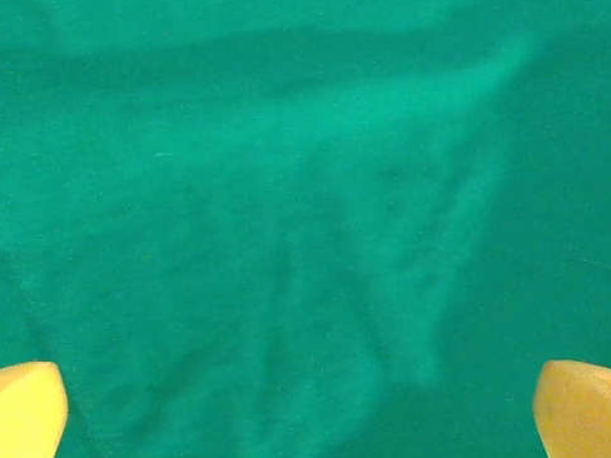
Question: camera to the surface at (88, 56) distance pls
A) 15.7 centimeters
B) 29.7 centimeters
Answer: A)

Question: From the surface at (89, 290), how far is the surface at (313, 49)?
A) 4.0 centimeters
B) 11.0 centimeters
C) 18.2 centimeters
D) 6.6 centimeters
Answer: B)

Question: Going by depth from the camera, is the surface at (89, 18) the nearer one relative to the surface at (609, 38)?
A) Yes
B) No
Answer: A)

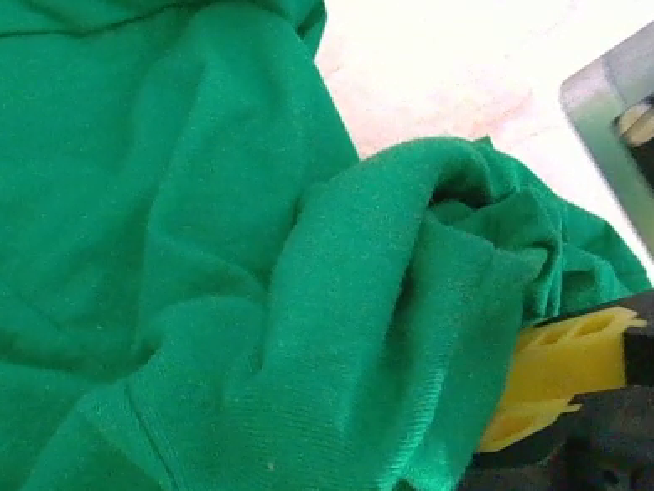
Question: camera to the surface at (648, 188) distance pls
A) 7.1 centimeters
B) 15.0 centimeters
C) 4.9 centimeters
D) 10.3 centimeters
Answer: D)

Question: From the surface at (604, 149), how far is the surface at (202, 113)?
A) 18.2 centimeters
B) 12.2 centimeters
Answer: B)

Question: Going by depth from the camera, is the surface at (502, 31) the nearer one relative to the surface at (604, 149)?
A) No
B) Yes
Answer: A)

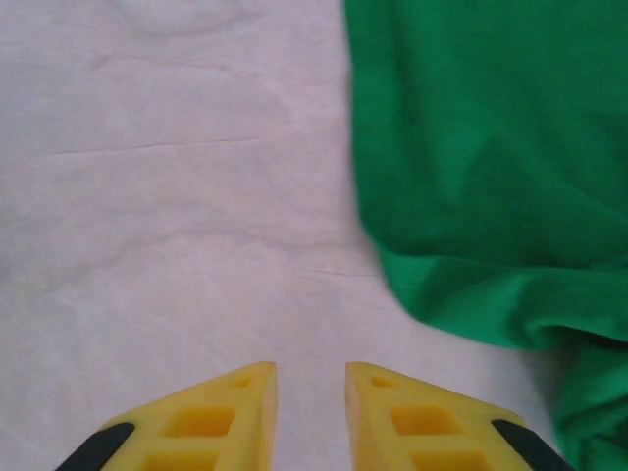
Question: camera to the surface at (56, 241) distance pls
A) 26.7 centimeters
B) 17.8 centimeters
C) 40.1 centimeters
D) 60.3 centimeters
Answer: B)

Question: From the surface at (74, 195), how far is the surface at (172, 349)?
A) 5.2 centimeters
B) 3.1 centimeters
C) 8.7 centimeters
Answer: C)

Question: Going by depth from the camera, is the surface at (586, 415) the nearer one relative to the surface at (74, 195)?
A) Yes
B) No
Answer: A)

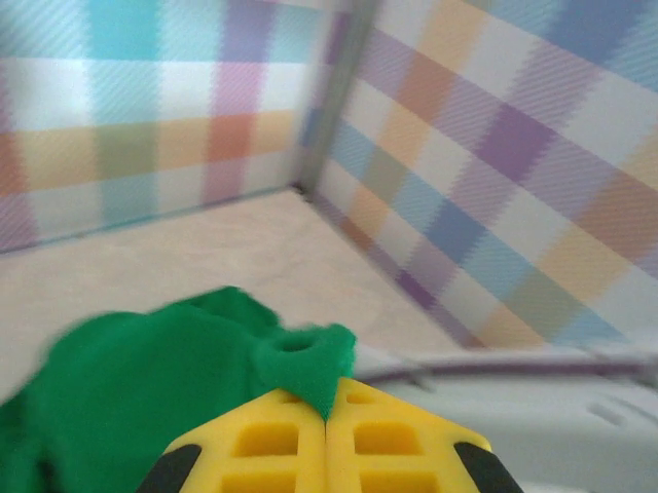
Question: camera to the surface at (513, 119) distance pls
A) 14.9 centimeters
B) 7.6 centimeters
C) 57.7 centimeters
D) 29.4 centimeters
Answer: C)

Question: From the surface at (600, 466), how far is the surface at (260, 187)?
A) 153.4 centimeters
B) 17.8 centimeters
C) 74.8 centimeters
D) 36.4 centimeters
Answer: C)

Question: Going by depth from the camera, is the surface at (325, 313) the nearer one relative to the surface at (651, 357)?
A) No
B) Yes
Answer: A)

